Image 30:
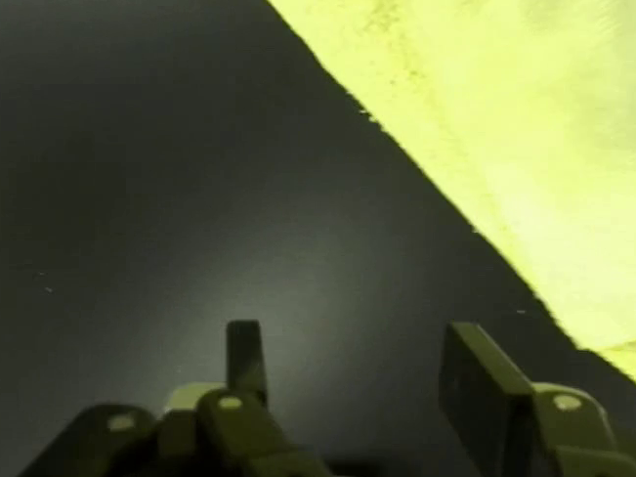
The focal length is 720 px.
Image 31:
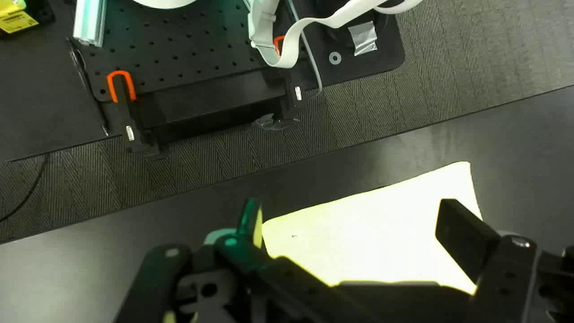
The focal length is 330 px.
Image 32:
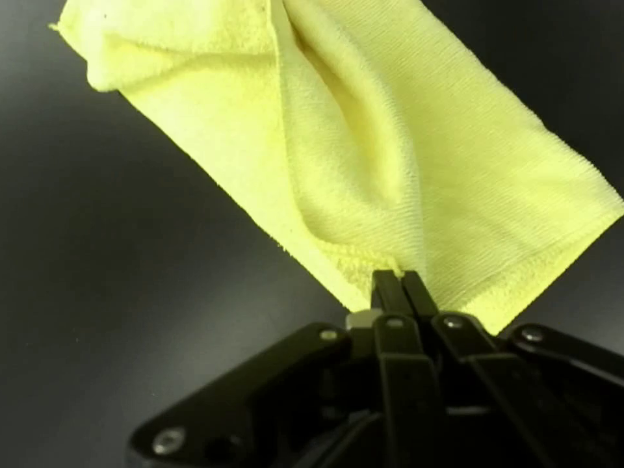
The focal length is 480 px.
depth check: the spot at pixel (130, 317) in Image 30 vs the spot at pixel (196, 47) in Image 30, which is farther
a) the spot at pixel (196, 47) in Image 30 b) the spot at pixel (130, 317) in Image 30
b)
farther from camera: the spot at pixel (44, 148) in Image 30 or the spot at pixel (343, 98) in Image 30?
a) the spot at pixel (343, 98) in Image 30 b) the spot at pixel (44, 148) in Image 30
b)
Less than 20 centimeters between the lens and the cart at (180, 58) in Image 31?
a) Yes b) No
b)
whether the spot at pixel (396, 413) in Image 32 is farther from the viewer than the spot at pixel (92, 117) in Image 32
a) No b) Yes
a)
